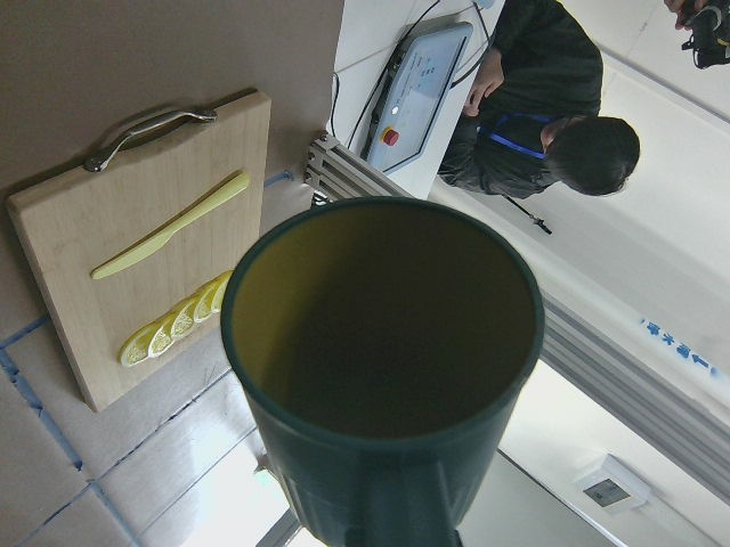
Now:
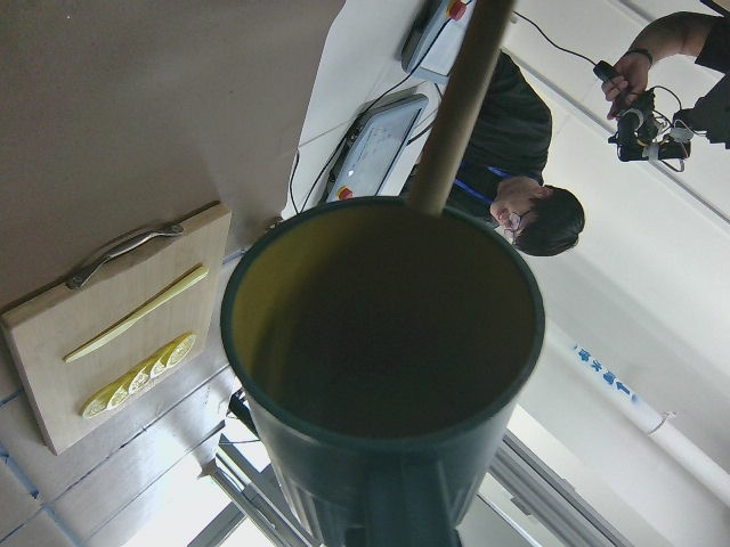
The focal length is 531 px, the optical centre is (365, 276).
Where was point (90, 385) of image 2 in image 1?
[127, 321]
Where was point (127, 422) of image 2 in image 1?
[174, 386]
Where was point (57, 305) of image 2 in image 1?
[74, 190]
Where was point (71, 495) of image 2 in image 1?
[120, 472]
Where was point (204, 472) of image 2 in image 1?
[261, 465]
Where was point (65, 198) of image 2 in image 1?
[70, 31]
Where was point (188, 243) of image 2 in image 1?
[224, 135]
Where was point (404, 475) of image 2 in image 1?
on the gripper
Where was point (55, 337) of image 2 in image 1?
[77, 239]
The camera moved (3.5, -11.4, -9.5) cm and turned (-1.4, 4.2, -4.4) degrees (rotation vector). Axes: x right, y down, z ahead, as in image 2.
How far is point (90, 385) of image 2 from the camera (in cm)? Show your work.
In image 1: (127, 321)
Lens distortion: small
Without the rotation = (127, 321) rotated by (1.4, -4.2, 4.4) degrees = (77, 289)
Parallax in y = 289 - 385 = -96 px
Pixels from centre = 289 - 276 = 13 px
Depth = (focal length × move down - pixels from centre × move ahead) / parallax = (531 × (-11.4) - 13 × (-9.5)) / (-96) = (-6053.4 - (-123.5)) / (-96) = -5929.9 / (-96) = 61.8 cm
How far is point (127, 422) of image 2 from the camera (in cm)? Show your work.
In image 1: (174, 386)
Lens distortion: small
Without the rotation = (174, 386) rotated by (1.4, -4.2, 4.4) degrees = (122, 359)
Parallax in y = 359 - 422 = -63 px
Pixels from centre = 359 - 276 = 83 px
Depth = (focal length × move down - pixels from centre × move ahead) / parallax = (531 × (-11.4) - 83 × (-9.5)) / (-63) = (-6053.4 - (-788.5)) / (-63) = -5264.9 / (-63) = 83.6 cm
